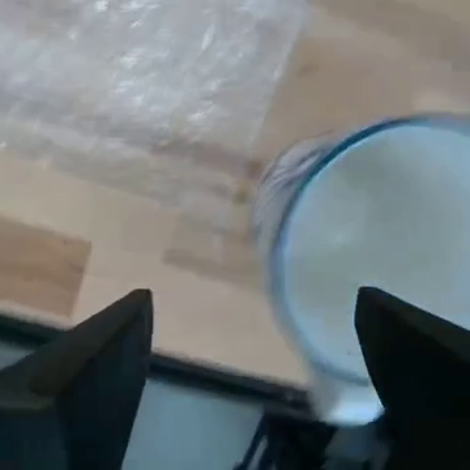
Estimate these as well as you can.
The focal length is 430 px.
| jaw alignment to the bubble wrap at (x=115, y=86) (centimeters) | 6 to the left; 5 up |
| gripper advance to level with the bubble wrap (centimeters) | 12 |
